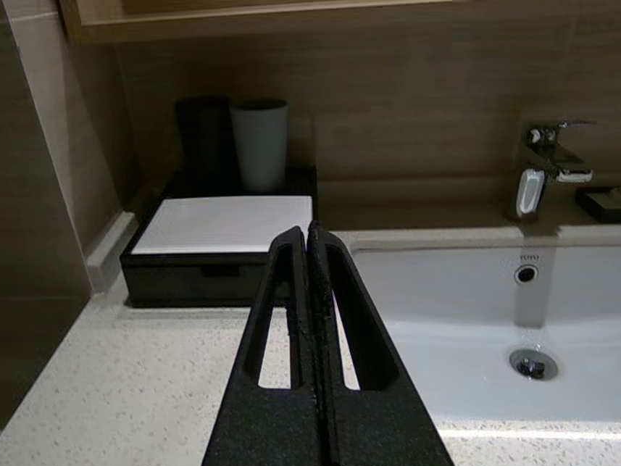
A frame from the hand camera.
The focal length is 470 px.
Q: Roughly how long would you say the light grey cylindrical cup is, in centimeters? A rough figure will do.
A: 12cm
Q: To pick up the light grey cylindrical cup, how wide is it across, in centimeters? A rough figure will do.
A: 7cm
